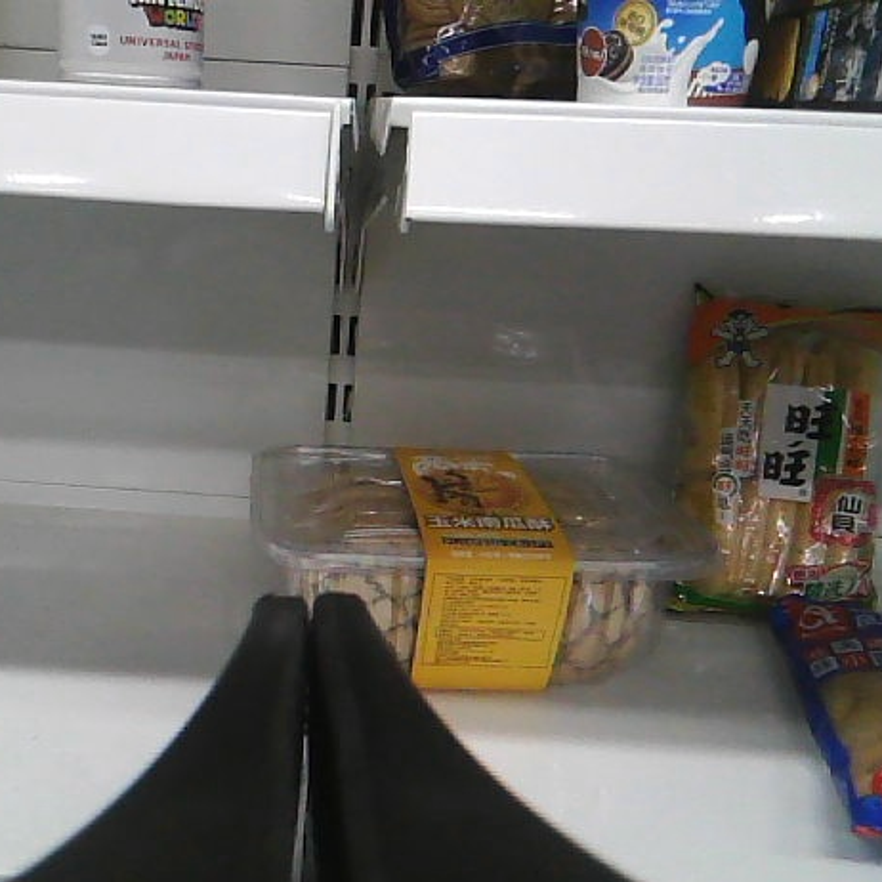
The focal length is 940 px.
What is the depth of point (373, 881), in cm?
6.2
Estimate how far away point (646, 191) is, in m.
0.242
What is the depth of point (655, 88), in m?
0.366
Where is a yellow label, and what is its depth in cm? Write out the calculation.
Position in the image: (497, 573)
Edges: (424, 572), (572, 561)
Size in pixels = sqrt((572 - 424)**2 + (572 - 561)**2) = 148 px
Real size ~ 7.2 cm
Distance = focal length * real size / size in pixels = 940 * 7.2 / 148 = 45.7 cm
